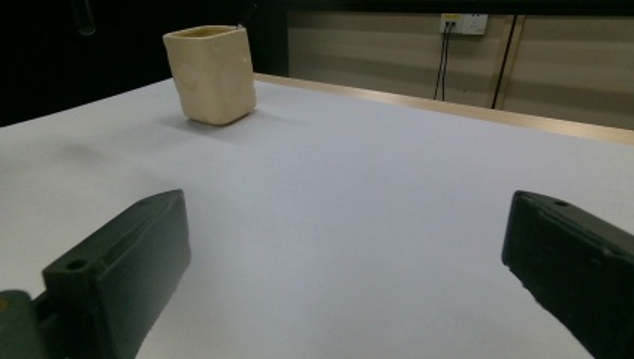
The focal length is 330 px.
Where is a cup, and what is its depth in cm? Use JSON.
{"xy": [208, 48], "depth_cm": 36.3}
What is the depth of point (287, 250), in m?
0.229
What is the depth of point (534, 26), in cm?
118.1
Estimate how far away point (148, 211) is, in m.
0.076
